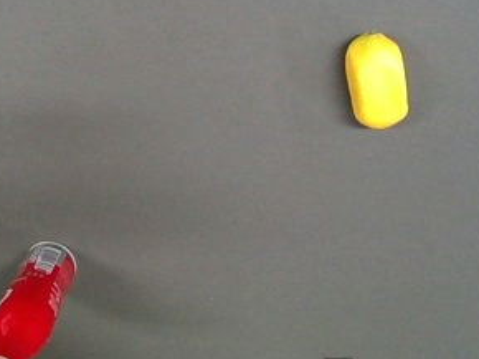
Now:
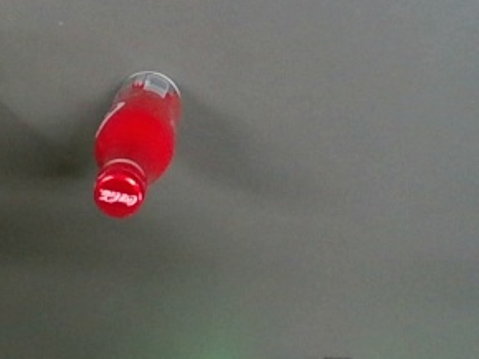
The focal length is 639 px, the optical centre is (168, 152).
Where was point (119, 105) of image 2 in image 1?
[9, 291]
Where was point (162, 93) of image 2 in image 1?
[50, 268]
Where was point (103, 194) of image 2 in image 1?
out of view
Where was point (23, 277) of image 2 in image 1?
out of view
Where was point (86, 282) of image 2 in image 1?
out of view
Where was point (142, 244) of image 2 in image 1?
out of view
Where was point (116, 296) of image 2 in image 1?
out of view
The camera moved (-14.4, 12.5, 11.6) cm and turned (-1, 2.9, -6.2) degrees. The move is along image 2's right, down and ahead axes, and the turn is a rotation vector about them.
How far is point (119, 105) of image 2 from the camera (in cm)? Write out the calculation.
Same point in image 1: (9, 291)
Lens distortion: small
Corrected for the turn = (9, 291) rotated by (1, -2.9, 6.2) degrees = (-39, 261)
Disparity in x = -39 - 119 = -158 px
Pixels from centre = -39 - 168 = -207 px
Depth = (focal length * move right - pixels from centre * move ahead) / disparity = (639 * (-14.4) - (-207) * 11.6) / (-158) = (-9201.6 - (-2401.2)) / (-158) = -6800.4 / (-158) = 43.0 cm
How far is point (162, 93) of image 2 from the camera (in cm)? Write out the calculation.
Same point in image 1: (50, 268)
Lens distortion: small
Corrected for the turn = (50, 268) rotated by (1, -2.9, 6.2) degrees = (5, 242)
Disparity in x = 5 - 162 = -157 px
Pixels from centre = 5 - 168 = -163 px
Depth = (focal length * move right - pixels from centre * move ahead) / disparity = (639 * (-14.4) - (-163) * 11.6) / (-157) = (-9201.6 - (-1890.8)) / (-157) = -7310.8 / (-157) = 46.6 cm
